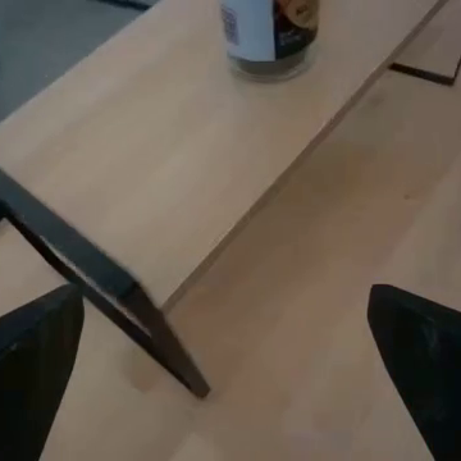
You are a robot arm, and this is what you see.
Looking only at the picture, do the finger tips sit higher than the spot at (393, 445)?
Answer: Yes
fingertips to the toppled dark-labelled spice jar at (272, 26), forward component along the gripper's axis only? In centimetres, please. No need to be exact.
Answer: 16 centimetres
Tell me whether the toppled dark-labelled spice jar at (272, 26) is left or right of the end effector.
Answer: Right
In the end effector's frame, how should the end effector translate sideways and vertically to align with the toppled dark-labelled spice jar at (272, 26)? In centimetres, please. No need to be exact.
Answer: 3 centimetres right / 9 centimetres up
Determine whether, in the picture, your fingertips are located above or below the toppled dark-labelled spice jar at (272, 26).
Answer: Below
